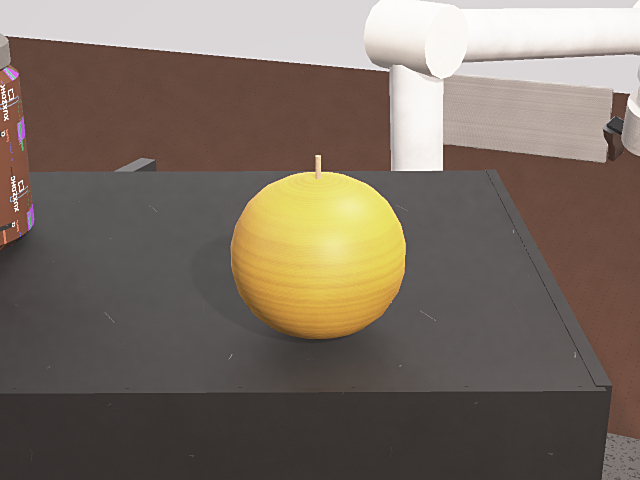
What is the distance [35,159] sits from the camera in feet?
13.262

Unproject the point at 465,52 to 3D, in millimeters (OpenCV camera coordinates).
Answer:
(131, -169, 947)

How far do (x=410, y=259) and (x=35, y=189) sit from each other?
25.8 centimetres

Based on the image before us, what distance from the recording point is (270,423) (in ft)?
1.431

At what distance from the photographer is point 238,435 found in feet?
1.437

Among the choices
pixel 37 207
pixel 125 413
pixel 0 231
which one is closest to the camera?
pixel 125 413

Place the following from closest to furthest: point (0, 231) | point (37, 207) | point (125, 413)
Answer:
1. point (125, 413)
2. point (0, 231)
3. point (37, 207)

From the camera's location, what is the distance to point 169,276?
54.1cm

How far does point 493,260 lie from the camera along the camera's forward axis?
0.561 metres

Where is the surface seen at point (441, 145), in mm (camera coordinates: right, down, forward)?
(113, -88, 976)

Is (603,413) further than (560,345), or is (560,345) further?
(560,345)

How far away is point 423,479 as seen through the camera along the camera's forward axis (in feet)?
1.466

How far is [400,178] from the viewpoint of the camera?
692 millimetres

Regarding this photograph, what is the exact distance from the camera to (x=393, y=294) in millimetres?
460

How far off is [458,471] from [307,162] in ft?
11.760

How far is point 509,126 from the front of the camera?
409.5 centimetres

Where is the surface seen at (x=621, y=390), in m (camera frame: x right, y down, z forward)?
(0.685, 0.342, 2.391)

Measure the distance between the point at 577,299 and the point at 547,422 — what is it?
8.163ft

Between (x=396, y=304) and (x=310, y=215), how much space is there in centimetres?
9.2

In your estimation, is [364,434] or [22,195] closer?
[364,434]

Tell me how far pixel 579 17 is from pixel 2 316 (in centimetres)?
73.4

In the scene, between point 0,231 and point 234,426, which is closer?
point 234,426

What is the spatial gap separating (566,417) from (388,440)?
0.074m
